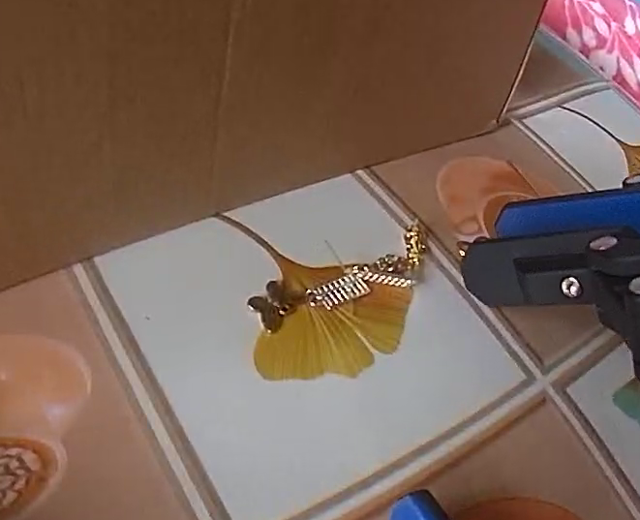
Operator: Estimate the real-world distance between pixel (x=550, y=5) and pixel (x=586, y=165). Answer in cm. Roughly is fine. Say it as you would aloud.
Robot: twenty-two centimetres
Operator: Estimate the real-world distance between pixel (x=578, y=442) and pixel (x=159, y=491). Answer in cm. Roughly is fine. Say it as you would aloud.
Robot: eleven centimetres
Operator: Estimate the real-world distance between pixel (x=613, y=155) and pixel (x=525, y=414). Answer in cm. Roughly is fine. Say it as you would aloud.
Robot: sixteen centimetres
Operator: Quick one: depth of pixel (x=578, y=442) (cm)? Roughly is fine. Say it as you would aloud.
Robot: fourteen centimetres
